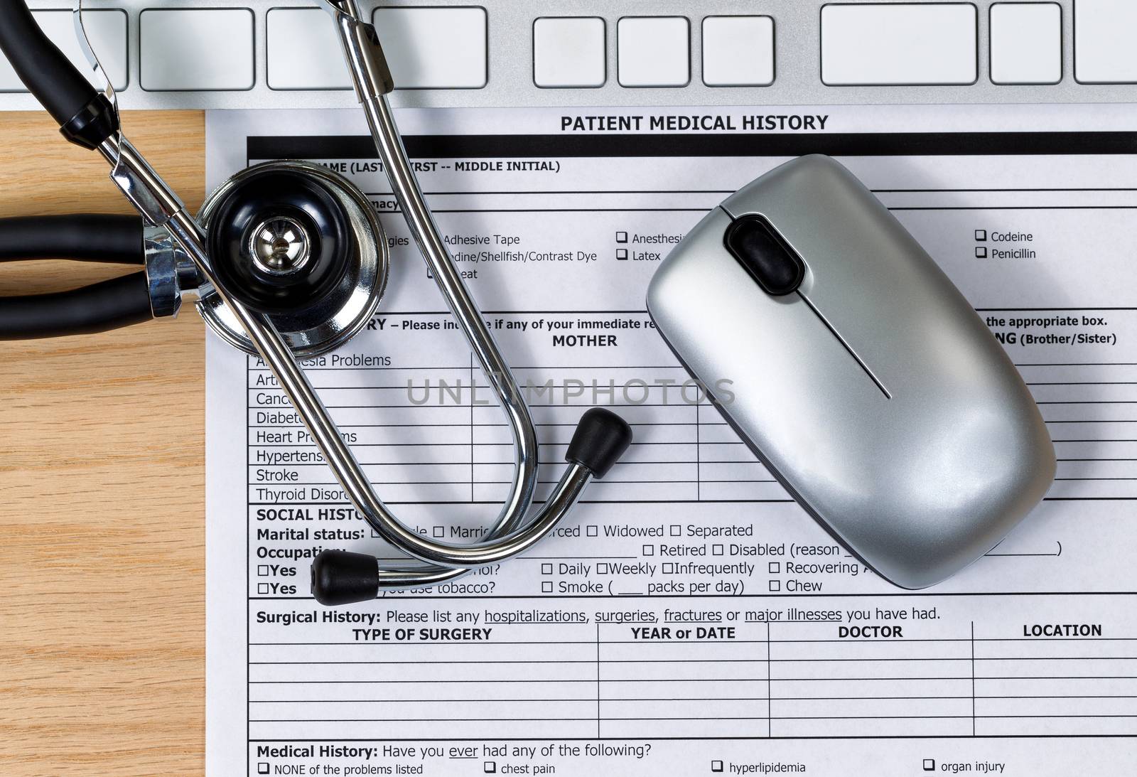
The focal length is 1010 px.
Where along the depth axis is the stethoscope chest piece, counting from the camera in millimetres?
219 mm
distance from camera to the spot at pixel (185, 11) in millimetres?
231 mm
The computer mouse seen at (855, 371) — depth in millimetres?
209 mm
